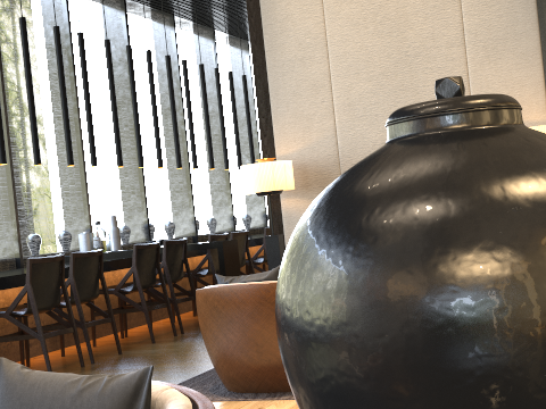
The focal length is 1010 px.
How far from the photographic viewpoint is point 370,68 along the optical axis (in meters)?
7.38

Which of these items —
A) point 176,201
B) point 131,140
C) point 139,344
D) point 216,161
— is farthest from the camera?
point 216,161

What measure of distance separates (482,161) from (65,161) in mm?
11103

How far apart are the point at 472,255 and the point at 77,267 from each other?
6.81 meters

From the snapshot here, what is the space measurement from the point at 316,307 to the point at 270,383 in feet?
15.2

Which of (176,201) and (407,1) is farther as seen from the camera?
(176,201)

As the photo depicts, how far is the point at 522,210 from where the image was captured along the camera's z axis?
0.69m

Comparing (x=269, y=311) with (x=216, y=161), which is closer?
(x=269, y=311)

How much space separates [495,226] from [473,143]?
86 mm

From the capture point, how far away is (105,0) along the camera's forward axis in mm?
12524

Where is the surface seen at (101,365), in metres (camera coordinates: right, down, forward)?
(-1.22, 1.15, 7.08)

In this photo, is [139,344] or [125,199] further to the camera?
[125,199]

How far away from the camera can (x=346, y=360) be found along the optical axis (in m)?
0.71

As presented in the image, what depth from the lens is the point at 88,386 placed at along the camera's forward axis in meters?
2.00

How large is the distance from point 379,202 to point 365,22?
681 cm

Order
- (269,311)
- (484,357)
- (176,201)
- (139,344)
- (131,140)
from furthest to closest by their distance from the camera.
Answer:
(176,201) → (131,140) → (139,344) → (269,311) → (484,357)

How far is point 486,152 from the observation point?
2.41 ft

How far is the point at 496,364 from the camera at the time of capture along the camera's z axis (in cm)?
67

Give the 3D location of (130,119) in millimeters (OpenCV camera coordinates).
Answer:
(-1838, -1094, 12902)

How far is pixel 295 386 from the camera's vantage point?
784 millimetres

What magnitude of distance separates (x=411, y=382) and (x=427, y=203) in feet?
0.40

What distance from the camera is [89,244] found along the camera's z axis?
9.70m

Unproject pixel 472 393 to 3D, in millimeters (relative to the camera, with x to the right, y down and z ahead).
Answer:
(129, 124, 675)
